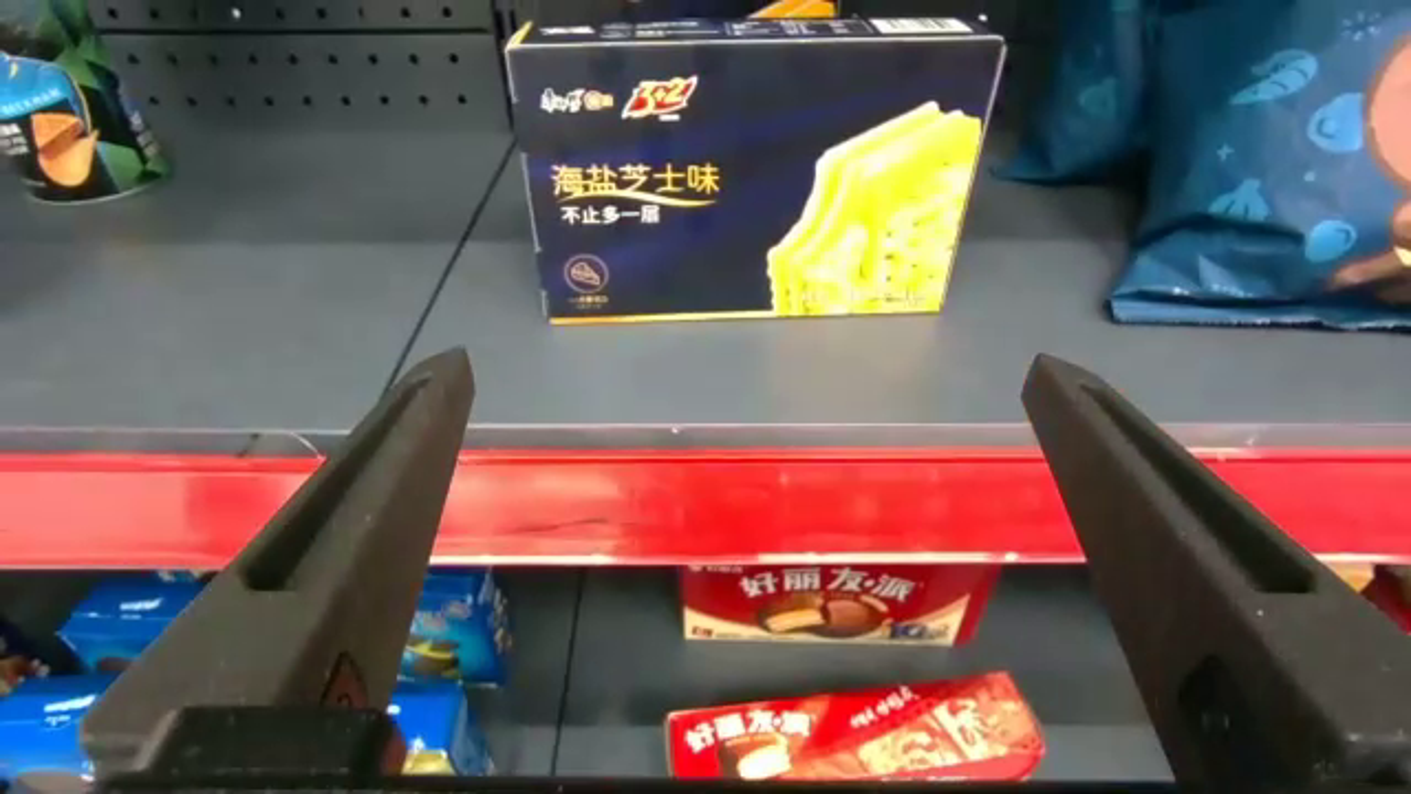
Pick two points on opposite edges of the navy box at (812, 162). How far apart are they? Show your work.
Physical size ≈ 17.9 cm
Opposite edges: (522, 171), (980, 157)
Apparent size = sqrt((980 - 522)^2 + (171 - 157)^2) = 458 px
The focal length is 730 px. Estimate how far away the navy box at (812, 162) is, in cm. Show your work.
Distance from the camera = focal length * physical size / apparent size = 730 * 17.9 / 458 = 28.5 cm
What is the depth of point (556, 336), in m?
0.29
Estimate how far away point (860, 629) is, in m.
0.65
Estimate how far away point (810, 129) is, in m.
0.27
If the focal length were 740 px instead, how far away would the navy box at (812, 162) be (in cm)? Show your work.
Distance from the camera = focal length * physical size / apparent size = 740 * 17.9 / 458 = 28.9 cm
